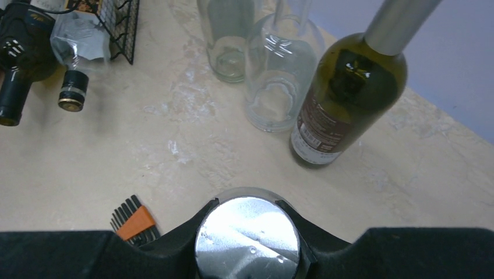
- If the olive-green wine bottle at (359, 81) and the black cap at (71, 98) swapped places, on which side of the olive-green wine bottle at (359, 81) would the black cap at (71, 98) then be in the image, right or left?
- Right
- In a left-right flipped copy of this picture, which side would the black cap at (71, 98) be on relative to the olive-green wine bottle at (359, 81), left or right?
- Right
